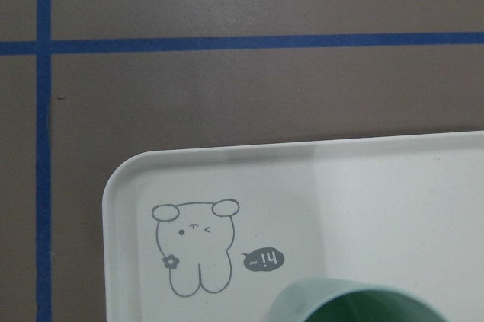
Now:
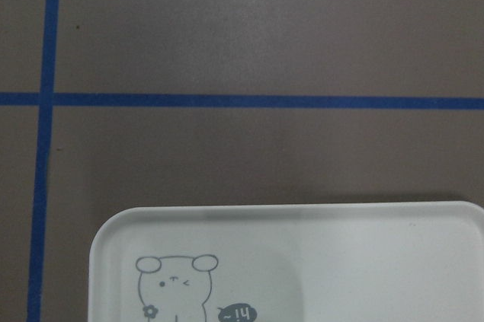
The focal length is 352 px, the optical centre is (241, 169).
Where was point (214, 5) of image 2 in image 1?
out of view
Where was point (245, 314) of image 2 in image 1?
[272, 259]
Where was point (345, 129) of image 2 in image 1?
[357, 65]
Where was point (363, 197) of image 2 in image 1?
[381, 132]
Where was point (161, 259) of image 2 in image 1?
[178, 207]
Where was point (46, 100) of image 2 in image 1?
[43, 49]
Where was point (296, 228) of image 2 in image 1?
[316, 167]
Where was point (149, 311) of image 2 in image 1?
[170, 262]
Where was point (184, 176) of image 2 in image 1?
[196, 120]
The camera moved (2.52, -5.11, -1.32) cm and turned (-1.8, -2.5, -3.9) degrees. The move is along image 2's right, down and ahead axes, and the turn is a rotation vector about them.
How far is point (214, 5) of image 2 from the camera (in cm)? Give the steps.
Same point in image 1: out of view, so can't triangulate
Depth ≈ 28.4 cm
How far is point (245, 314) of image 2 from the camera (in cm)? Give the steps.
Same point in image 1: (272, 259)
Lens distortion: small
With the camera's turn undone = (272, 259) rotated by (1.8, 2.5, 3.9) degrees = (281, 250)
Shift in y = 250 - 314 = -64 px
Pixels from centre = 250 - 169 = 81 px
Depth = (focal length · move down - pixels from centre · move ahead) / shift = (352 · (-5.11) - 81 · (-1.32)) / (-64) = (-1798.72 - (-106.92)) / (-64) = -1691.8 / (-64) = 26.4 cm
